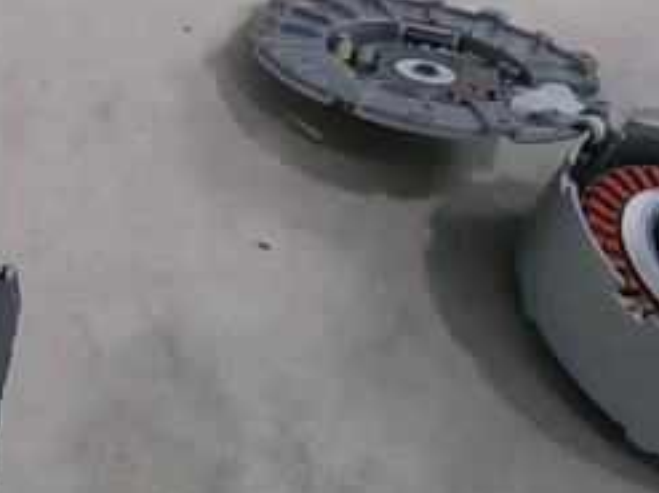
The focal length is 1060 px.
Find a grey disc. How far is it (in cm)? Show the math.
Location: (430, 67)
Endpoints: (255, 29), (605, 104)
Span in the image = √((605 − 255)² + (104 − 29)²) = 358 px
Physical span ≈ 7.8 cm
Distance from the camera = focal length × physical span / span in the image = 1060 × 7.8 / 358 = 23.1 cm
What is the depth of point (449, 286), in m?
0.207
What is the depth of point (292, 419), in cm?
16.7
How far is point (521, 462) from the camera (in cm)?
18.0
